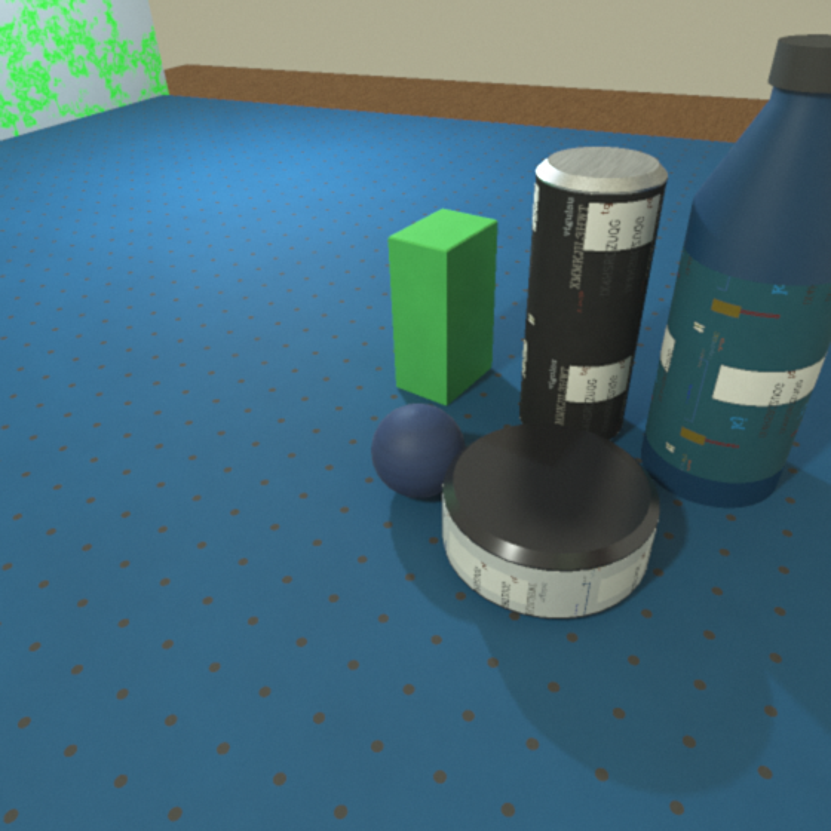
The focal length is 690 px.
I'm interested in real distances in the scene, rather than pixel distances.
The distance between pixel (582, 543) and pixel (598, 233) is 12 centimeters.
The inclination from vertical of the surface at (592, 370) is 0 deg.
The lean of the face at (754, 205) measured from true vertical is 27 deg.
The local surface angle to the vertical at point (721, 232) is 0 deg.
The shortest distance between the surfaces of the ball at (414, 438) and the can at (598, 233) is 4 centimeters.
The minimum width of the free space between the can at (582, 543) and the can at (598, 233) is 2 centimeters.
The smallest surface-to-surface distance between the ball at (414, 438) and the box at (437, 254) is 4 centimeters.
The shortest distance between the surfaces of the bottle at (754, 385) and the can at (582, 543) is 3 centimeters.
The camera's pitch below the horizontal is 36 deg.
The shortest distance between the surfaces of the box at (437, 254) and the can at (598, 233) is 4 centimeters.
